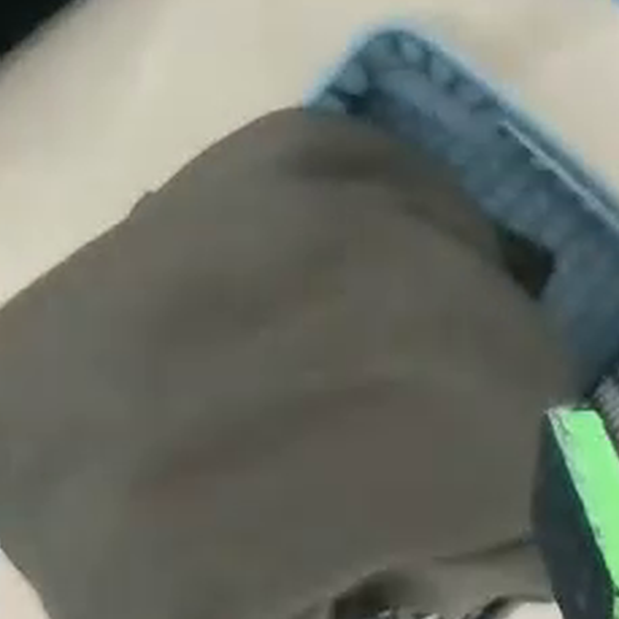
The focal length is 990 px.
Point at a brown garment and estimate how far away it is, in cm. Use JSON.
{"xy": [258, 412], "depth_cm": 33.3}
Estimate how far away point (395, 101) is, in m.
0.521
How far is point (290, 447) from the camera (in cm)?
32.9
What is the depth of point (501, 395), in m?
0.356
